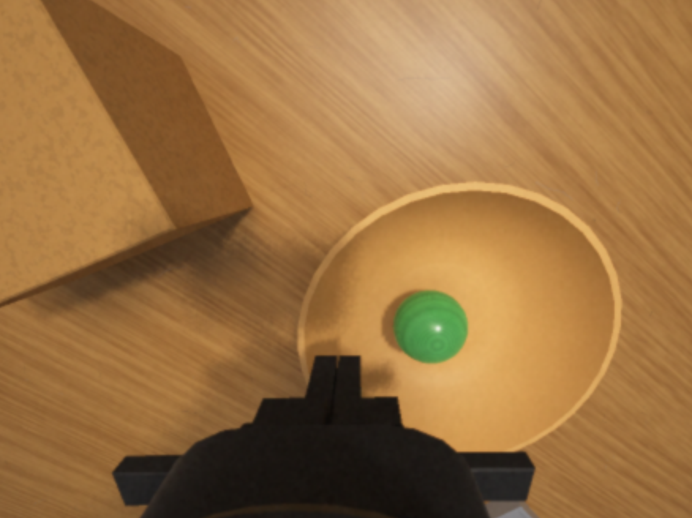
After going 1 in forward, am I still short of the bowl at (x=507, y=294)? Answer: Yes
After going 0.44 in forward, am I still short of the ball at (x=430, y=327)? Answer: Yes
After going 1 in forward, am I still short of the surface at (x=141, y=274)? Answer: Yes
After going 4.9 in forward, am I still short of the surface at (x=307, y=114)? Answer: No
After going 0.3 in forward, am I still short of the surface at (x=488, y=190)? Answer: Yes
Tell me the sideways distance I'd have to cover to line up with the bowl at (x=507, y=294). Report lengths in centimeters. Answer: Right: 9.5 cm
